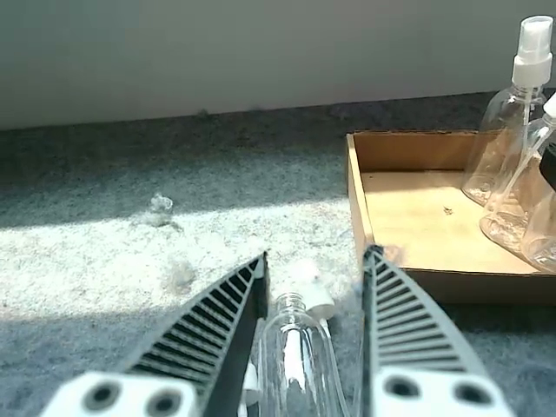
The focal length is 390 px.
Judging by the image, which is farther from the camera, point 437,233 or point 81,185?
point 81,185

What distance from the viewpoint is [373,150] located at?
1.175 ft

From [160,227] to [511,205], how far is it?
11.61 inches

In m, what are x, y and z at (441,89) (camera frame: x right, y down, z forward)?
(0.198, -0.144, 0.477)

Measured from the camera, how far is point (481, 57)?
455 millimetres

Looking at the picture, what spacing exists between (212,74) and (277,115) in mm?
86

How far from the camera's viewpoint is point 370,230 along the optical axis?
0.26m

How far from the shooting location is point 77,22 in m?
0.39

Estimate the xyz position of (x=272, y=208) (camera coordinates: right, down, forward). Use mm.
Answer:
(-5, 0, 344)

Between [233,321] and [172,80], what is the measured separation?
1.265 feet

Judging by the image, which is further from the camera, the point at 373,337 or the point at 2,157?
the point at 2,157

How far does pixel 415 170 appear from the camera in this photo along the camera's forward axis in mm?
371

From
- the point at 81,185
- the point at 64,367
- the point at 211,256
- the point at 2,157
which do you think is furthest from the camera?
the point at 2,157

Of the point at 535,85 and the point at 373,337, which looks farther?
the point at 535,85

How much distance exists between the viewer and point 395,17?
415mm

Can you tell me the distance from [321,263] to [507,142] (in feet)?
0.55

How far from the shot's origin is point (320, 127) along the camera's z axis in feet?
1.44

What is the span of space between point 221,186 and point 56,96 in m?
0.23

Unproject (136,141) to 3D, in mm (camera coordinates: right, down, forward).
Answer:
(-154, -73, 427)

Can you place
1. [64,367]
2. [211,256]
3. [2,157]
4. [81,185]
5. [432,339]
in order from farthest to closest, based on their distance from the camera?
[2,157] → [81,185] → [211,256] → [64,367] → [432,339]

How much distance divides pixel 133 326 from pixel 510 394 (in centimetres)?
23.5

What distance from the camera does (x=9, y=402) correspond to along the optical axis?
229mm

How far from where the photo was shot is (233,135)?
0.43m
